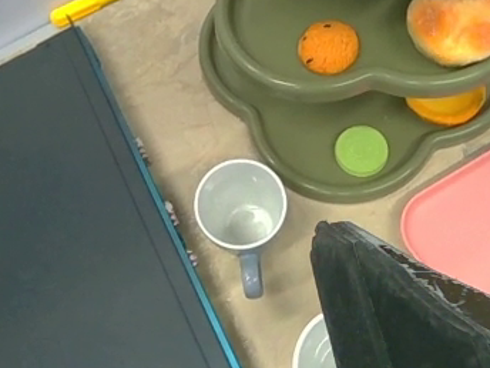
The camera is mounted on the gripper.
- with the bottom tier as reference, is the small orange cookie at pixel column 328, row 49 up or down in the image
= up
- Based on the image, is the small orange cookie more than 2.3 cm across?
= yes
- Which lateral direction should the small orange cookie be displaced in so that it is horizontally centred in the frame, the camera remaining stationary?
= left
